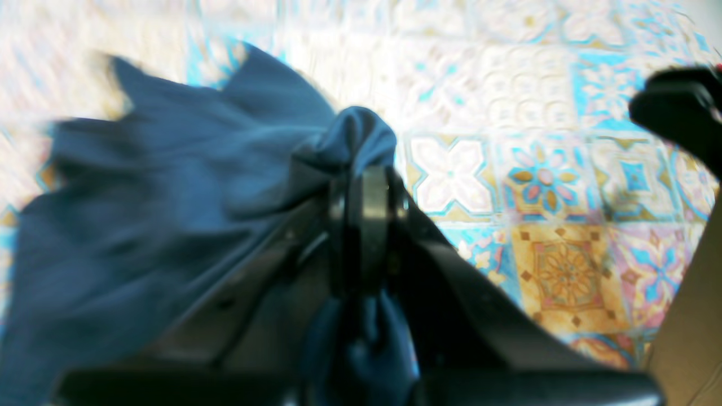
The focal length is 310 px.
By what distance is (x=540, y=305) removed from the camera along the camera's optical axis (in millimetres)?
246

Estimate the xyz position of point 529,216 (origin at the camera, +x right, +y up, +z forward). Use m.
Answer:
(0.140, -0.009, 0.263)

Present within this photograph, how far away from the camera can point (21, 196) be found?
0.23 m

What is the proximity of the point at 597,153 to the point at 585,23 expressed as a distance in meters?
0.15

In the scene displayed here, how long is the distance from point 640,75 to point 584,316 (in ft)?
0.82

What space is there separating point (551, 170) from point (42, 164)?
42.7cm

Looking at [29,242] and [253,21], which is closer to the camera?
[29,242]

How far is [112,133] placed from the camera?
24.5 cm

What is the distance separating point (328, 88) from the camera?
0.28 m

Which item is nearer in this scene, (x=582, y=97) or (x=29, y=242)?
(x=29, y=242)

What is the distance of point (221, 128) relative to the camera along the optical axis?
0.829ft

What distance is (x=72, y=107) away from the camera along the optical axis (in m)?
0.25

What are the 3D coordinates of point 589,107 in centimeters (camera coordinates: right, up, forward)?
(21.3, 9.4, 29.1)

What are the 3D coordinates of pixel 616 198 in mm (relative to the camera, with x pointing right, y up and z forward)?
(224, 7, 273)

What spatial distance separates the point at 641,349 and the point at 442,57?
30.4 centimetres

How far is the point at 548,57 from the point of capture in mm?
302

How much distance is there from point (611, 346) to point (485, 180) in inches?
6.52

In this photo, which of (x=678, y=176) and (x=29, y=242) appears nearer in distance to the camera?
(x=29, y=242)

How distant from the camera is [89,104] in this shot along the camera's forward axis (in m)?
0.26

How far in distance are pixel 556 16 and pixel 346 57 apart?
0.23 m

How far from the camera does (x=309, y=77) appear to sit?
277 millimetres
